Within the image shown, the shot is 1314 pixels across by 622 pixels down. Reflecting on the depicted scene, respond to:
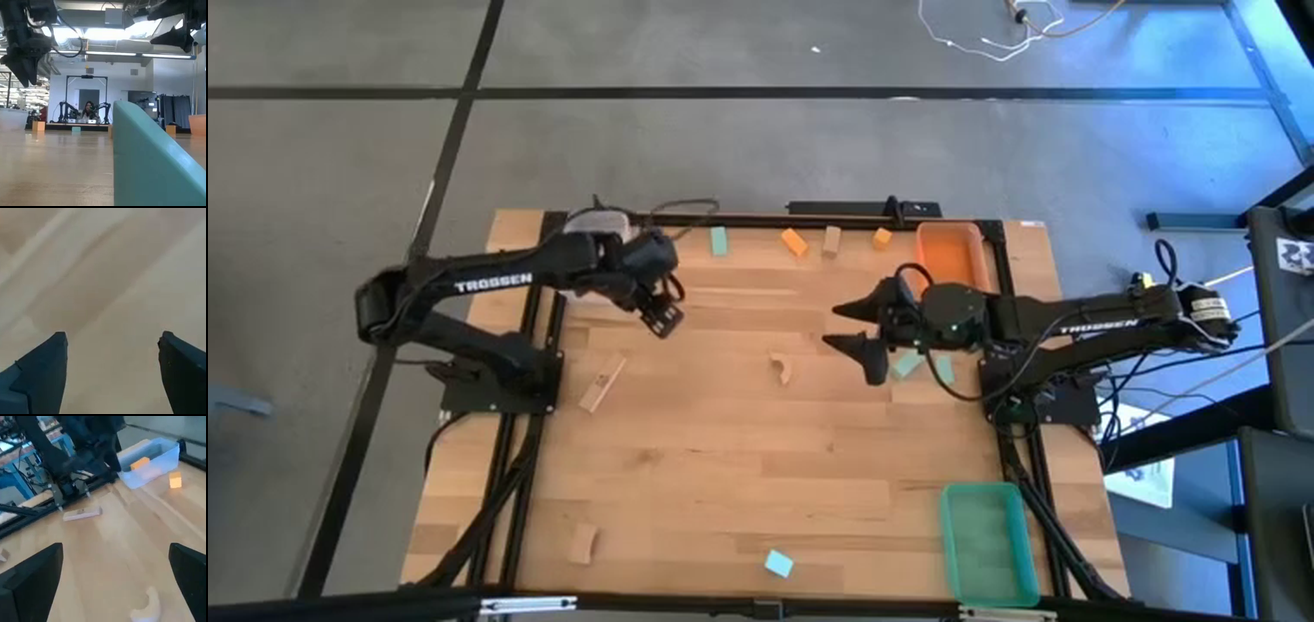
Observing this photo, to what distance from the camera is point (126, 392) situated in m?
0.239

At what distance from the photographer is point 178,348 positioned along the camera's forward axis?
90mm

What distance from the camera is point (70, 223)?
0.227 m

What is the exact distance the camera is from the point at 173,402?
90 millimetres

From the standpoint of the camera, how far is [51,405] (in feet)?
0.265

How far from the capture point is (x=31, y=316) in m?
0.229

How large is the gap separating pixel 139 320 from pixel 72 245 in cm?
9.3

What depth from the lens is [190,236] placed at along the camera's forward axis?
0.236 metres

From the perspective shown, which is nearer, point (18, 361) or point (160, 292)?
point (18, 361)

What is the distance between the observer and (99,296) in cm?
23.3

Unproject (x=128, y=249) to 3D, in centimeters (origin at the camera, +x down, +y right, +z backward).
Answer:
(-5.7, 2.4, -23.2)

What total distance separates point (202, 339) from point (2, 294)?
0.191m

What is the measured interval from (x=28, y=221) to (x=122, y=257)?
9.2 cm

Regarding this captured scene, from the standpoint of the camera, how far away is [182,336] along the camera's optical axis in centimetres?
24.0

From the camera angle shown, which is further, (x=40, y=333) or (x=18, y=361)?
(x=40, y=333)

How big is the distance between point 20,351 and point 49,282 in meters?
0.069

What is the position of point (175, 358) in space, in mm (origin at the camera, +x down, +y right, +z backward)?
(16, 24, -87)

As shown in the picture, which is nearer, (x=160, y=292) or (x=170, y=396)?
(x=170, y=396)

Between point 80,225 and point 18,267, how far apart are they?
0.069 meters

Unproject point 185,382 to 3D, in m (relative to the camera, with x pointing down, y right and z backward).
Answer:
(0.022, 0.025, -0.080)

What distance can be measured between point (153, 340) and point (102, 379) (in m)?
0.060
